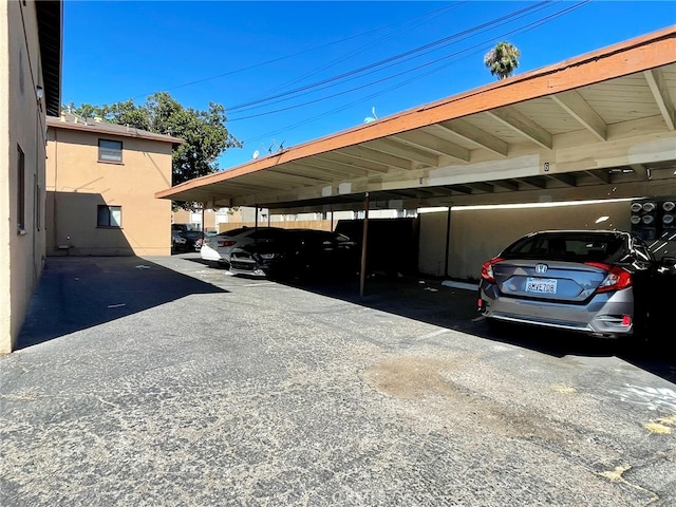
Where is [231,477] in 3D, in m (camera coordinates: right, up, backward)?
(-0.58, -1.24, -2.29)

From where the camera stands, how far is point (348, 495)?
2.17 meters

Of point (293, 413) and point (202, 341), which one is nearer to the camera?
point (293, 413)

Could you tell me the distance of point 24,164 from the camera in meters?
5.63

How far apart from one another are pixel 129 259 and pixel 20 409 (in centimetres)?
1397

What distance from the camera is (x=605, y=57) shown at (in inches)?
125

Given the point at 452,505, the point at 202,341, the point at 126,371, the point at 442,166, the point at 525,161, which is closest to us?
the point at 452,505

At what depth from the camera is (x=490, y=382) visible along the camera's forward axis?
155 inches

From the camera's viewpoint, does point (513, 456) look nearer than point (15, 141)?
Yes

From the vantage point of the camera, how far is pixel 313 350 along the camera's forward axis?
4758mm

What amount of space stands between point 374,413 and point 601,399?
6.69ft

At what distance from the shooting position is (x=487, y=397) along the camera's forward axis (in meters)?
3.56

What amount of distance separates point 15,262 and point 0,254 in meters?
0.47

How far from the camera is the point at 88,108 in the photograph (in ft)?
95.7

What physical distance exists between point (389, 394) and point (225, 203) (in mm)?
13662

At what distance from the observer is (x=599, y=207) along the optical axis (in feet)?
32.2

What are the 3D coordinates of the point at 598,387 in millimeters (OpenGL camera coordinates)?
(2433, -1249, -3879)

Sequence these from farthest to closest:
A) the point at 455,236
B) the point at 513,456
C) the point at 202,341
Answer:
the point at 455,236, the point at 202,341, the point at 513,456

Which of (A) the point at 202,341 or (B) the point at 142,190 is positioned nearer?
(A) the point at 202,341

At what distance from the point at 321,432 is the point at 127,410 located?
145 centimetres

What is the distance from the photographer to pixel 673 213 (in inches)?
336

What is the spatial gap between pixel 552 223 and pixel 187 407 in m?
10.2

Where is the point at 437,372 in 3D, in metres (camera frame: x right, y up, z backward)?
(1.00, -1.19, -4.17)
